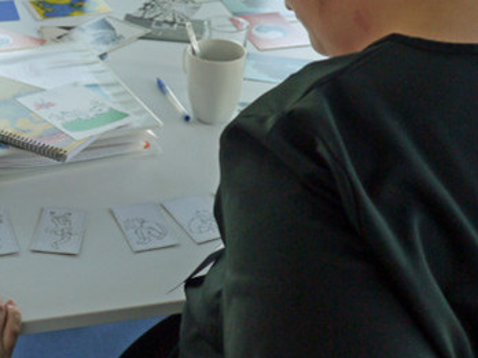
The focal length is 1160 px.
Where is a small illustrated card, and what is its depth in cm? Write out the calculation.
Location: (76, 110)
Edges: (17, 98), (129, 121)
Size in the image = √((129 − 17)² + (121 − 98)²) = 114 px
True size ≈ 16.0 cm
Depth = focal length × true size ÷ size in the image = 1160 × 16.0 ÷ 114 = 162.8 cm
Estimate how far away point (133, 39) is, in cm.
193.7
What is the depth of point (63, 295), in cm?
134.7
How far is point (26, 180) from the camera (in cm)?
153.1
